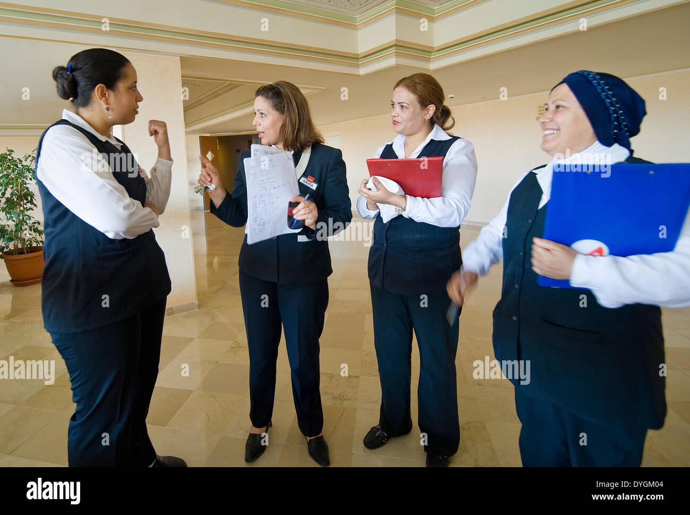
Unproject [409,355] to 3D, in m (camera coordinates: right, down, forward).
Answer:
(0.34, 0.51, 2.07)

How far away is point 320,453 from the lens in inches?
81.4

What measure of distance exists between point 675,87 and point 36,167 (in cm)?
856

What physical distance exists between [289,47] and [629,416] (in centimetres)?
508

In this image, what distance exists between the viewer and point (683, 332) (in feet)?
12.1

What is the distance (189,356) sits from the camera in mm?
3367

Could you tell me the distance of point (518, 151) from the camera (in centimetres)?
859

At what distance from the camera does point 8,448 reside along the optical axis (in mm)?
2238

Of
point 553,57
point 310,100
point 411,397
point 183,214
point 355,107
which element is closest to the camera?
point 411,397

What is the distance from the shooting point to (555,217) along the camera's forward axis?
1049 millimetres

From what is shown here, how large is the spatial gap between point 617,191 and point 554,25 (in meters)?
4.39

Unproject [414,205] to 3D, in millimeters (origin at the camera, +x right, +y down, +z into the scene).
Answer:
(288, -216, 1639)

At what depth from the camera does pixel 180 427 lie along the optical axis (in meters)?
2.41

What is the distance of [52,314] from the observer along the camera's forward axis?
1.38 m

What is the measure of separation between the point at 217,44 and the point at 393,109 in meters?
3.33

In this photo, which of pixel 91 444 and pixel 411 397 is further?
pixel 411 397

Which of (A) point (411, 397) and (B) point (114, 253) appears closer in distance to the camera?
(B) point (114, 253)

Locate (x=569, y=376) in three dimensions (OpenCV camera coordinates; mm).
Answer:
(653, 344, 1145)

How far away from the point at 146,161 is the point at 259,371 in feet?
9.94

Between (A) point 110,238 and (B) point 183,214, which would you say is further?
(B) point 183,214

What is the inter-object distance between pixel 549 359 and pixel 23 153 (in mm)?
15508

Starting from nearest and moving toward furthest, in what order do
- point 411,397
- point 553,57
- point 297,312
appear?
1. point 297,312
2. point 411,397
3. point 553,57

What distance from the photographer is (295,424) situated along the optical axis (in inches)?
94.9
